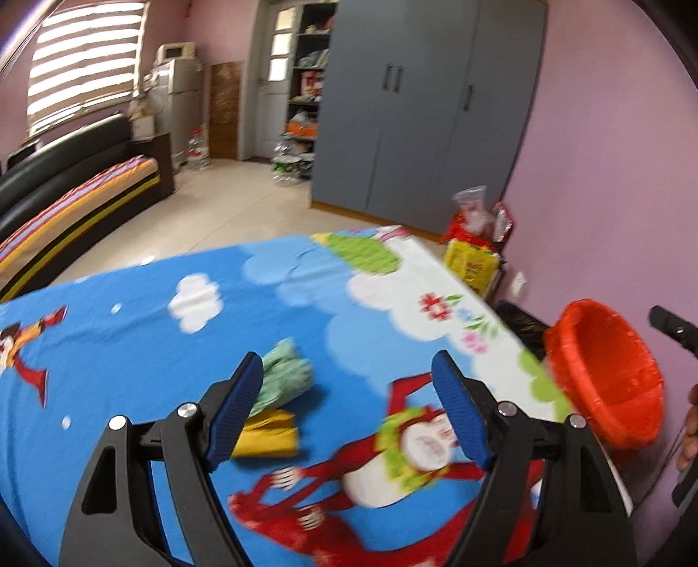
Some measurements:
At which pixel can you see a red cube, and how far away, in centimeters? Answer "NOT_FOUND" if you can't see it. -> NOT_FOUND
Find the depth of the yellow wrapper near column 266, row 434. I need it in centimeters. Answer "NOT_FOUND" if you can't see it. -> 14.8 centimetres.
Find the cartoon-print tablecloth and give the pixel. Answer "NOT_FOUND" if you can't see it. -> column 131, row 332
